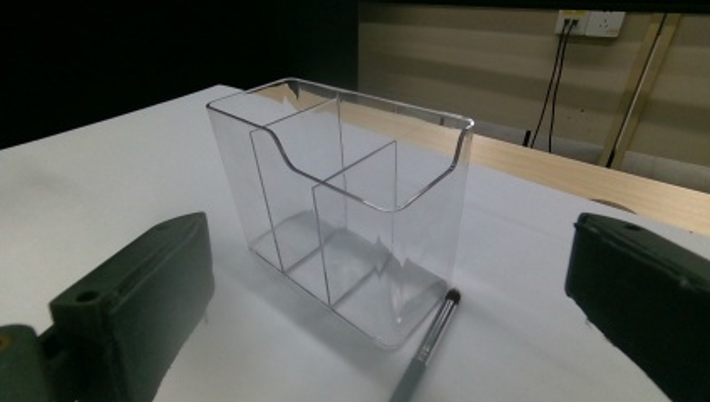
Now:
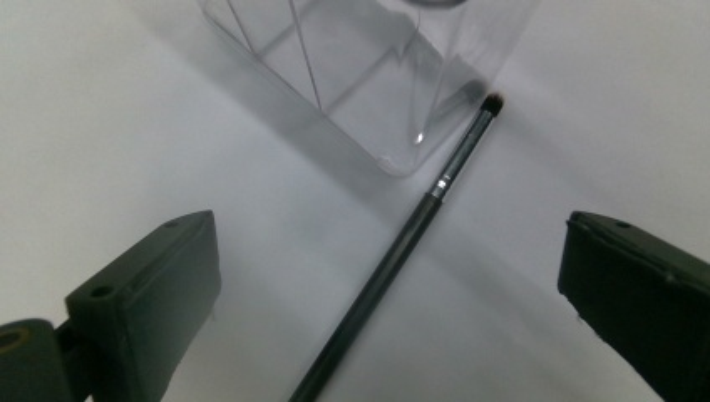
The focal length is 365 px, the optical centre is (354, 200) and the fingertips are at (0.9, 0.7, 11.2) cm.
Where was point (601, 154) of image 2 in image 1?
[542, 328]
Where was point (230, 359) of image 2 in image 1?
out of view
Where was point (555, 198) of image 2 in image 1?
[516, 362]
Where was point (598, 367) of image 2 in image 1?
out of view
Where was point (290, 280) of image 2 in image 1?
out of view
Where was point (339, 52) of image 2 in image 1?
[341, 269]
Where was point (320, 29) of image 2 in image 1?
[330, 254]
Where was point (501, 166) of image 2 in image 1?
[469, 340]
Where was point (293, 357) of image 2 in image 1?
out of view
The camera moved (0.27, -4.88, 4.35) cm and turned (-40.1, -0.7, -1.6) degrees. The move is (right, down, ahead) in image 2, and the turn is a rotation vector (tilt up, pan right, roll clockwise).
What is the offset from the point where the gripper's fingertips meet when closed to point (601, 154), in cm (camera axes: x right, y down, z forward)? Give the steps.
In image 1: (542, 328)
Lens distortion: small
Without the rotation = (542, 328) rotated by (40.1, 0.7, 1.6) degrees = (549, 67)
Parallax in y = 67 - 154 = -87 px
Pixels from centre = 67 - 200 = -133 px
Depth = (focal length * move down - pixels from centre * move ahead) / parallax = (365 * (-4.88) - (-133) * 4.35) / (-87) = (-1781.2 - (-578.55)) / (-87) = -1202.65 / (-87) = 13.8 cm
Right of the camera: about 9.5 cm
Down from the camera: about -1.7 cm
Offset = (right, down, depth) - fingertips = (9.5, -1.7, 13.8) - (0.9, 0.7, 11.2) = (8.6, -2.4, 2.6) cm
Between the fingers? no
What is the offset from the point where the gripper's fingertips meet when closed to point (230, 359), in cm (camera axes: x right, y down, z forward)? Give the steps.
In image 1: out of view, so can't triangulate
Estimated depth: about 12.7 cm
Right of the camera = (x - centre x) * depth / focal length = (230 - 354) * 12.7 / 365 = -4.3 cm
Down from the camera = (y - centre y) * depth / focal length = (359 - 200) * 12.7 / 365 = 5.5 cm
Offset = (right, down, depth) - fingertips = (-4.3, 5.5, 12.7) - (0.9, 0.7, 11.2) = (-5.2, 4.8, 1.5) cm
Between the fingers? no
